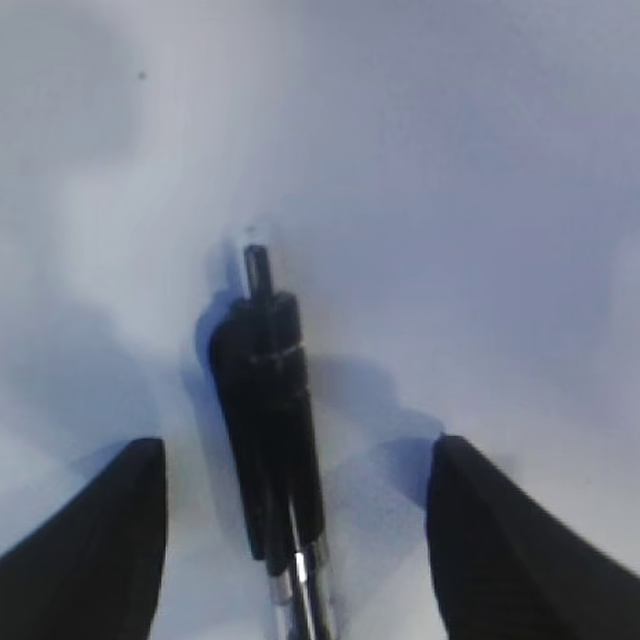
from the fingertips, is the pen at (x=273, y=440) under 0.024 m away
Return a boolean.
True
